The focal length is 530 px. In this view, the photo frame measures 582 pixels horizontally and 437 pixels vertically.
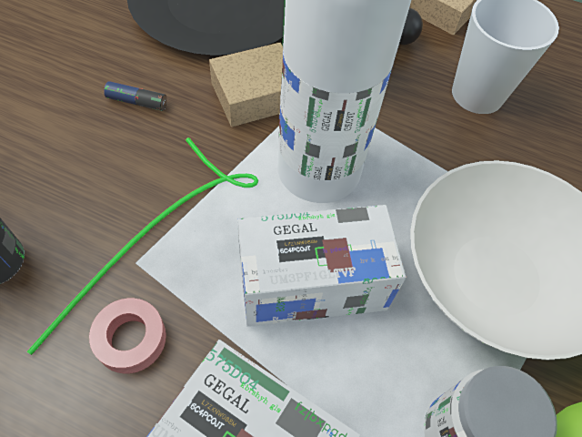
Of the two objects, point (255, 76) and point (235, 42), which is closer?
point (255, 76)

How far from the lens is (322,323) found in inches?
18.39

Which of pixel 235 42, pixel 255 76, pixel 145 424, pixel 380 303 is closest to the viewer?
pixel 145 424

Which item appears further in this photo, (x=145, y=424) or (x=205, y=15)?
(x=205, y=15)

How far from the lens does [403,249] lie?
1.670 feet

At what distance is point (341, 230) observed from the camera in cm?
43.2

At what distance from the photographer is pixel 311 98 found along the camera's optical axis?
0.411 meters

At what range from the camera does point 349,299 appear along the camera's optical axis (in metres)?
0.439

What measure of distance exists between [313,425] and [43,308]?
0.828 feet

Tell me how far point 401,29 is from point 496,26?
10.32 inches

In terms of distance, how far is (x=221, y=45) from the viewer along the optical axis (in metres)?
0.621

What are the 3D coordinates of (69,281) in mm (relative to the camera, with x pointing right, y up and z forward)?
(-199, -57, 475)

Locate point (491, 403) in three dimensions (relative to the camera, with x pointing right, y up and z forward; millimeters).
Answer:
(131, -121, 346)

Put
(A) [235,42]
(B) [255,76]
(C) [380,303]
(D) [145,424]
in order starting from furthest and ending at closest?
(A) [235,42] → (B) [255,76] → (C) [380,303] → (D) [145,424]

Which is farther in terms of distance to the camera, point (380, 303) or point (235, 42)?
point (235, 42)

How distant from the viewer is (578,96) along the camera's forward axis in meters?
0.626

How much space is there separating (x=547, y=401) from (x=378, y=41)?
26.5cm

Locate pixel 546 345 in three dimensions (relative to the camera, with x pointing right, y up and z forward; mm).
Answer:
(211, -105, 436)

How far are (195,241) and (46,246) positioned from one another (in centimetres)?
13.7

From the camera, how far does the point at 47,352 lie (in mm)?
442

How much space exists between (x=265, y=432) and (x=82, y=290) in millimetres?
201

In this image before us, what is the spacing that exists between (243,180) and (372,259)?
17.9 centimetres

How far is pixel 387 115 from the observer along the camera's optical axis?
596 millimetres
